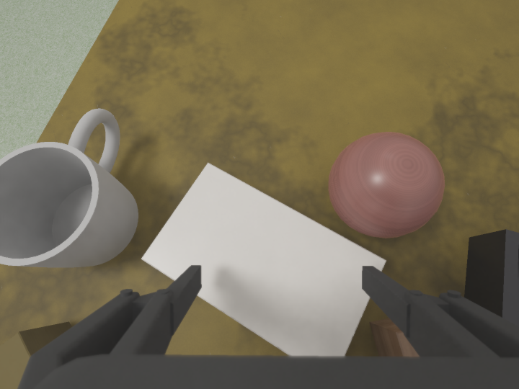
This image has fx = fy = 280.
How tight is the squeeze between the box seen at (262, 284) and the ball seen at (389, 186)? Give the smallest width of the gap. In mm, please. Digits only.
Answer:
8
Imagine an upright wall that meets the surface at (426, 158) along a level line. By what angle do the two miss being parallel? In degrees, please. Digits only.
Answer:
67
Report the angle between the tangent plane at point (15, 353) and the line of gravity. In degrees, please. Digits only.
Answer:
90
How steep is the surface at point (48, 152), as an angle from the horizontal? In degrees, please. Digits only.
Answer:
90
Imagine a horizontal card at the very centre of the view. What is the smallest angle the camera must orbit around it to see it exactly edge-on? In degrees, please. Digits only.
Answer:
72
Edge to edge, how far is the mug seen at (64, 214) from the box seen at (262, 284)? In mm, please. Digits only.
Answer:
25
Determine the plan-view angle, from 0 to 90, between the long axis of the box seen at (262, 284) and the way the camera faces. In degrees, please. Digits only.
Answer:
57
